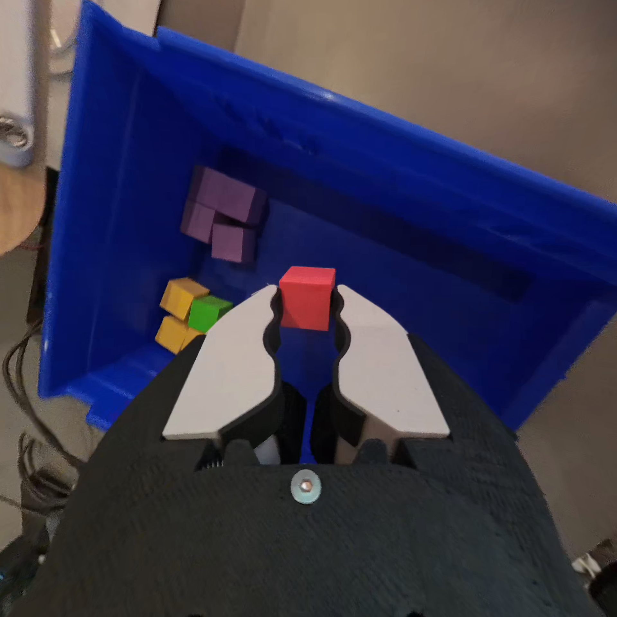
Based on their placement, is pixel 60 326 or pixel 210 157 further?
pixel 210 157

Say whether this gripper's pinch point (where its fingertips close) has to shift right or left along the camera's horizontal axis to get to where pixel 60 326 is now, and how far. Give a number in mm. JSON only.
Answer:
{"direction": "left", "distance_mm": 149}

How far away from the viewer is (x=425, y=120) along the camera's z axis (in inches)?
7.13

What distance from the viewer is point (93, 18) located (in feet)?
0.354

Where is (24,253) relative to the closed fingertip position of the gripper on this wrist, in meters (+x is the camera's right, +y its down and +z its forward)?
(-0.293, -0.048, 0.124)

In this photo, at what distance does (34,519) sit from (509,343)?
674mm

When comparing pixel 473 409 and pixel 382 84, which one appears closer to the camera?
pixel 473 409

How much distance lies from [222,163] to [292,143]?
0.290ft

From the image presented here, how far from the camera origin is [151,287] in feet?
0.682

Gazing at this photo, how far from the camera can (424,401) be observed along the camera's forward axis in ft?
0.229

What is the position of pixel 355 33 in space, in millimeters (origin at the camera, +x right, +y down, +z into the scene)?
(32, -187, 176)

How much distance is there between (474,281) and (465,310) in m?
0.024

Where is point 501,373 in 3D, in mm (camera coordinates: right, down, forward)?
(138, 46, 185)

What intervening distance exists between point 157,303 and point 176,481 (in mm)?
205

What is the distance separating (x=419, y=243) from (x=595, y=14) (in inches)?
6.21

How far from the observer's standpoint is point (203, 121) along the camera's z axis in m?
0.174

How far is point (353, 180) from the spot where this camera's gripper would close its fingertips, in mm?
81

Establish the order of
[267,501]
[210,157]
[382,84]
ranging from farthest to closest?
[210,157] > [382,84] > [267,501]

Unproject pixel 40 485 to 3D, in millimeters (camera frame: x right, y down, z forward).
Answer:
(-398, 262, 384)

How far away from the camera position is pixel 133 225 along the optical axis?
169 millimetres

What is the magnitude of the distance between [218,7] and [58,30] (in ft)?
0.416

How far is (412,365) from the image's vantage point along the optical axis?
0.265ft

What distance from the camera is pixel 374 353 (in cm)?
8.5

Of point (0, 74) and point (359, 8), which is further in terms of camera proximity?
point (359, 8)

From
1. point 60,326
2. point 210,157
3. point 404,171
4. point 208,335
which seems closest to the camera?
point 208,335

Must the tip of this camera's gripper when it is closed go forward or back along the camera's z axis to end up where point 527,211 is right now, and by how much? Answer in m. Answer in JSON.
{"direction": "back", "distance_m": 0.031}

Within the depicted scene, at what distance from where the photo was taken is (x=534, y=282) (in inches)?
7.48
